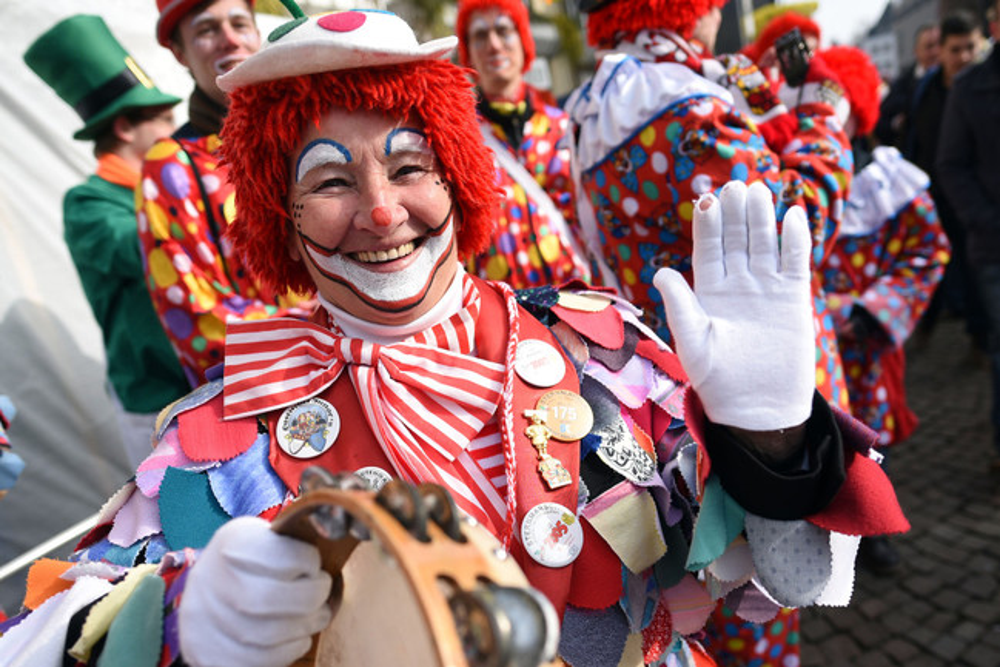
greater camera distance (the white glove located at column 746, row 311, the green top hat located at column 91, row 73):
green top hat
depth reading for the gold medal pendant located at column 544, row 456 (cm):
81.7
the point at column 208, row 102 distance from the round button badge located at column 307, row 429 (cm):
75.2
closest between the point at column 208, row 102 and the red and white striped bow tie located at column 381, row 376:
red and white striped bow tie located at column 381, row 376
